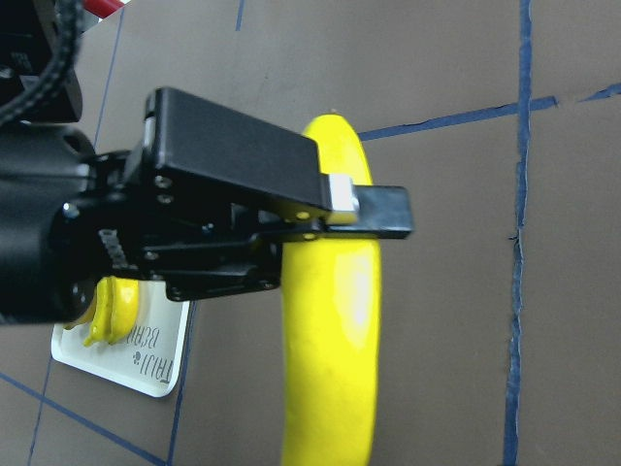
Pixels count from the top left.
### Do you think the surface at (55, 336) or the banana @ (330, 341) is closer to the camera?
banana @ (330, 341)

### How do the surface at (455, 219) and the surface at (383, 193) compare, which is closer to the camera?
surface at (383, 193)

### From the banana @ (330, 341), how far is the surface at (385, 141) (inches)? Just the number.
12.1

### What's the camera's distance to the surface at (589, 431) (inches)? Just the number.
11.8

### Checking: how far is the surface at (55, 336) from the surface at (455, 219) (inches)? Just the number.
29.3

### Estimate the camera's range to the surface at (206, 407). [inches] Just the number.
21.1

